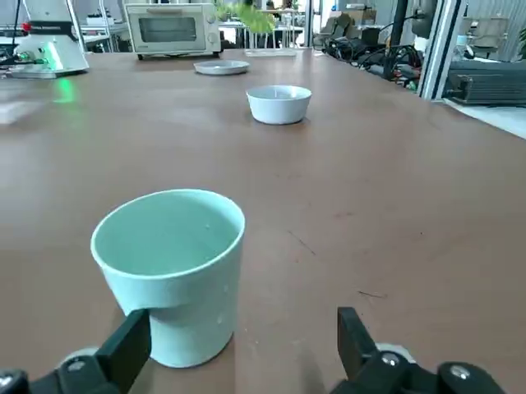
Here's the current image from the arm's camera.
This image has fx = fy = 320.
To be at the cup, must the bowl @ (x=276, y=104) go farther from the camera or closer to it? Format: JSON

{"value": "closer"}

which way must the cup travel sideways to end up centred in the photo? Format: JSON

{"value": "right"}

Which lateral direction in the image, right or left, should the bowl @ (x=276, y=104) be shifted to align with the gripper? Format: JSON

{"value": "left"}

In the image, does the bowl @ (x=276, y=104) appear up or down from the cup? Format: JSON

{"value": "up"}

